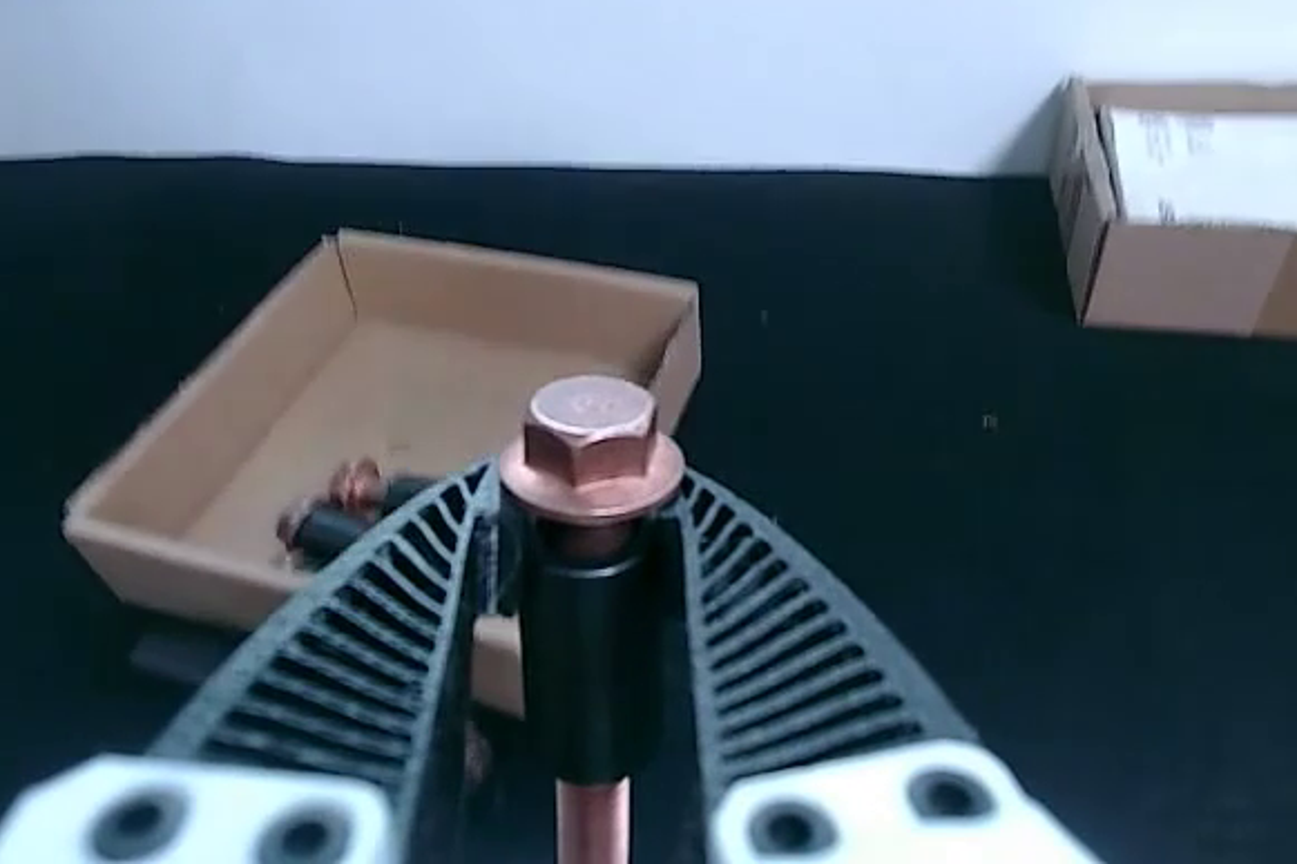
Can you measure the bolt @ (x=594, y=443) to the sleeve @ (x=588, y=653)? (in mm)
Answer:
Straight line: 27 millimetres.
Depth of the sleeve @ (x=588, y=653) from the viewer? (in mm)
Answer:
125 millimetres or so.
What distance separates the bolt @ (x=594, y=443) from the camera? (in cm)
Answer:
I'd say 12 centimetres.
